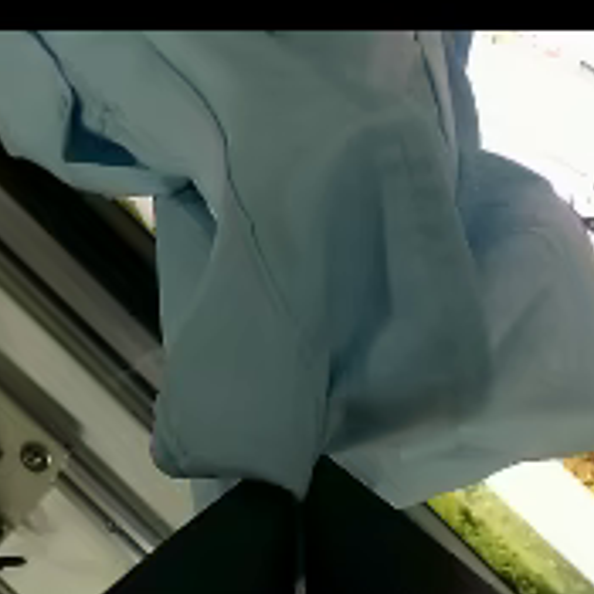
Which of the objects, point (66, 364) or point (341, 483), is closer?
point (341, 483)

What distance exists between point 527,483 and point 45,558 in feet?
0.959

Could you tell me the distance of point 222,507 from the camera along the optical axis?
0.130 meters

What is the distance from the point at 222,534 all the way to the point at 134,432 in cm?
34.4

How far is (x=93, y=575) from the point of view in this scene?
0.466 meters

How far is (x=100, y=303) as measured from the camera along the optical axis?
44.3 centimetres

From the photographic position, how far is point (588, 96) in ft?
1.179

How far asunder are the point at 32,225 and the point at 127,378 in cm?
10.3

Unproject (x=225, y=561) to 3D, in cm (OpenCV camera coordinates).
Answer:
(-1.0, 3.8, 10.9)

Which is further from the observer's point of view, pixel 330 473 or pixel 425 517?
pixel 425 517

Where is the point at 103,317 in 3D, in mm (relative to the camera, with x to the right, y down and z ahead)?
(-112, 12, 444)

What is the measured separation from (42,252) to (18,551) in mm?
192

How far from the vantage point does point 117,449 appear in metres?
0.452

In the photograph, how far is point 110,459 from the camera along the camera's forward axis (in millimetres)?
453

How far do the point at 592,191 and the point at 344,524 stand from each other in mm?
285

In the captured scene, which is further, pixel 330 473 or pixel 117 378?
pixel 117 378

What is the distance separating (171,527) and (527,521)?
202 mm

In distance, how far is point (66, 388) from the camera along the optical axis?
0.449m

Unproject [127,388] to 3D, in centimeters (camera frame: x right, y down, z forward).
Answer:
(-9.9, 5.3, 44.6)

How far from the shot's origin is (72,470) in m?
0.447

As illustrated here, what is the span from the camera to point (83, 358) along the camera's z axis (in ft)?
1.458
